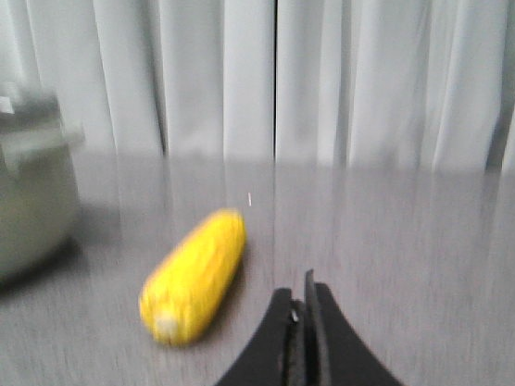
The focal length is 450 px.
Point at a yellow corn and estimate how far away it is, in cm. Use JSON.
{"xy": [183, 291], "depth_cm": 31.8}
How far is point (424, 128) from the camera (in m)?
0.755
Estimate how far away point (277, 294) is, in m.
0.109
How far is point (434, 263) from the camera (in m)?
0.456
